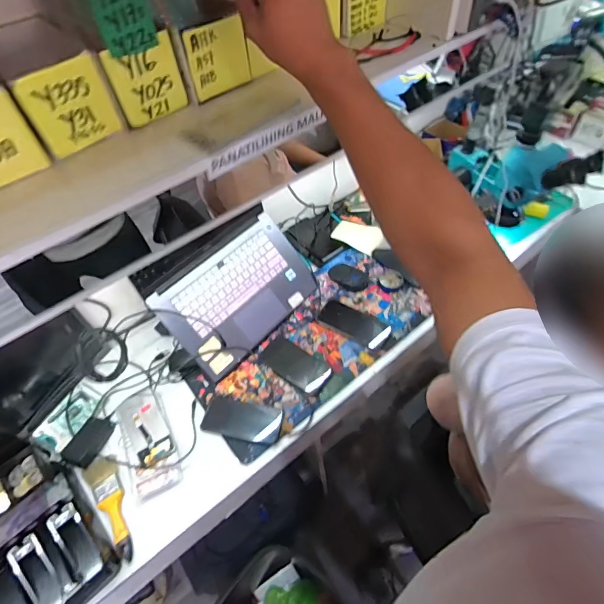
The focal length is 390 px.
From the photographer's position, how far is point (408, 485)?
0.861 m

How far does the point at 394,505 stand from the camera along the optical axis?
2.905ft

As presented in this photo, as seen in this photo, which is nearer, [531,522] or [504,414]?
[531,522]

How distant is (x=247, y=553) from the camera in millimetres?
1041

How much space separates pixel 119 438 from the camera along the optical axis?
2.610 feet

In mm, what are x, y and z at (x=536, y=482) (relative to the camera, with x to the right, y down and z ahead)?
(126, 97, 210)

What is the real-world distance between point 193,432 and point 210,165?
1.791 ft

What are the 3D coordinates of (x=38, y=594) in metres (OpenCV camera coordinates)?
(-0.433, 0.481, 0.644)

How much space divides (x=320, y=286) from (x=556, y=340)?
68.8 centimetres

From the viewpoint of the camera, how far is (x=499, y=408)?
0.870 ft

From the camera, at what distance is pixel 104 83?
0.464 metres

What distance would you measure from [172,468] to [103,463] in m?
0.143

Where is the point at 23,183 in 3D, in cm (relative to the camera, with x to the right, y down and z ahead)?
(-33.4, -14.3, 47.0)

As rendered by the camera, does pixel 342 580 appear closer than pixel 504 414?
No

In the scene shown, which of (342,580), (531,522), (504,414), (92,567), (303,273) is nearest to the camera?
(531,522)

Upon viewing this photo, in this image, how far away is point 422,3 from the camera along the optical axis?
1.942 feet

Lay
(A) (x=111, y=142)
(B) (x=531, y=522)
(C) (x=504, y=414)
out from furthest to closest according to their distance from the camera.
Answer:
1. (A) (x=111, y=142)
2. (C) (x=504, y=414)
3. (B) (x=531, y=522)

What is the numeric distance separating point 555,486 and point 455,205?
226mm

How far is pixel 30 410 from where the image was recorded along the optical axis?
83.8cm

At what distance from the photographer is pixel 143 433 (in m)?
0.782

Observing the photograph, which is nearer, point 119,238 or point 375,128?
point 375,128

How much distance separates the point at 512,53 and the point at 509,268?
24.78 inches

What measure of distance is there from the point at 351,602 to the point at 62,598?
2.917ft
